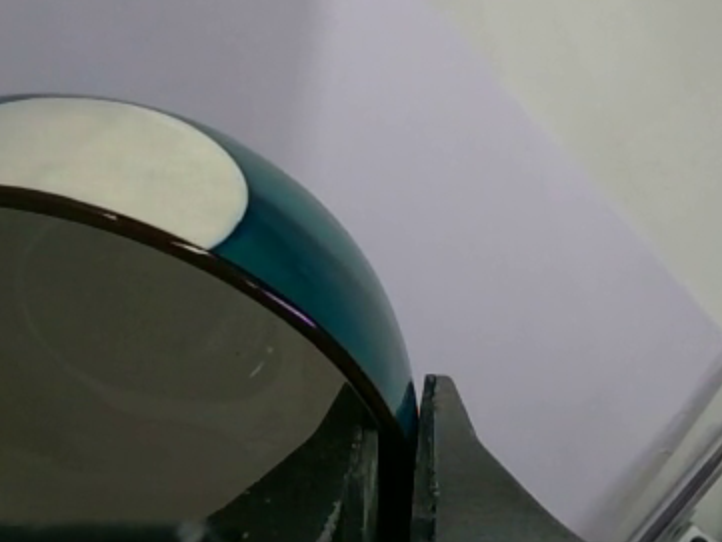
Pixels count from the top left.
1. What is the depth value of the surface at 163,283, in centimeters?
Estimated at 16.3 cm.
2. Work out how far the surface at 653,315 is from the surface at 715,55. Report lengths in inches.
Somewhere around 15.1 in.
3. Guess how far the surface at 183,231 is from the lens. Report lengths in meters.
The camera is 0.104 m from the surface at 183,231.
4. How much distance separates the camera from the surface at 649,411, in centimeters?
The depth is 99.8 cm.
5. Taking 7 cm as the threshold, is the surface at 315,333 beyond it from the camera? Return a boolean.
True
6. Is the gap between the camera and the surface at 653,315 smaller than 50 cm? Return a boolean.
False
